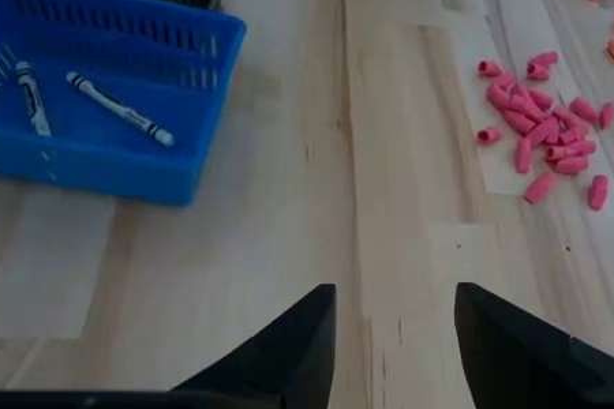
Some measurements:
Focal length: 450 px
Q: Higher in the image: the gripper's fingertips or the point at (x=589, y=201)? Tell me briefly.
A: In the image, the point at (x=589, y=201) appears higher than the gripper's fingertips.
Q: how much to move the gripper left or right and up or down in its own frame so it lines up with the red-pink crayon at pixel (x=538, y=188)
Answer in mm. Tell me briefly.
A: Move the gripper 116 mm right and 30 mm down.
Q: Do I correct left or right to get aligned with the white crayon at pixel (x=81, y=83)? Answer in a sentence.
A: To grasp the white crayon at pixel (x=81, y=83), the jaws have to slide left.
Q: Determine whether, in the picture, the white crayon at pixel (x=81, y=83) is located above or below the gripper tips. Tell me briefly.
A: In the picture, the white crayon at pixel (x=81, y=83) is above the gripper tips.
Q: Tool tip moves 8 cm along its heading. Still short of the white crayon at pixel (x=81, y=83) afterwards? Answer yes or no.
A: Yes.
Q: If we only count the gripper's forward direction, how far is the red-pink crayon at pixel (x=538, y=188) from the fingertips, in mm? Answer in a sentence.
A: Projected onto the approach axis, the distance from the fingertips to the red-pink crayon at pixel (x=538, y=188) comes to 203 mm.
